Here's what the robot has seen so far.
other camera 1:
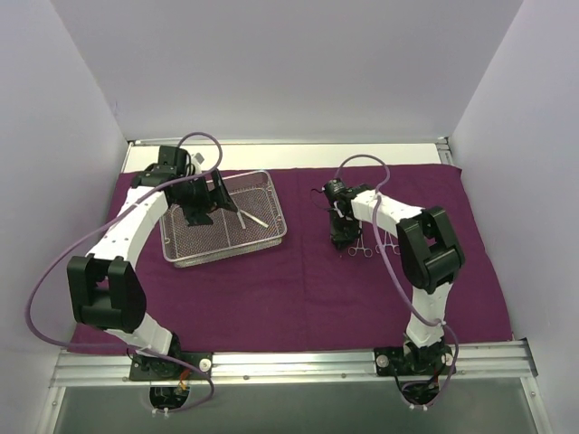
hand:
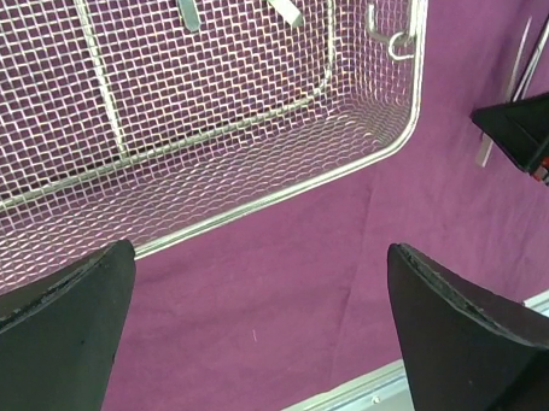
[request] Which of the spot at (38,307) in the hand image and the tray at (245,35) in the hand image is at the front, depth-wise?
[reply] The spot at (38,307) in the hand image.
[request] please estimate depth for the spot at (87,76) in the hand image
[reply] 24.5 cm.
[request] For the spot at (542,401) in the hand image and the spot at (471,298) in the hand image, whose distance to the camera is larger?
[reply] The spot at (471,298) in the hand image.
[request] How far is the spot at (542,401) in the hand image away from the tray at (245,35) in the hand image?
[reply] 25.8 cm.
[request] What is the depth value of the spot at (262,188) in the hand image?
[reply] 27.2 cm.
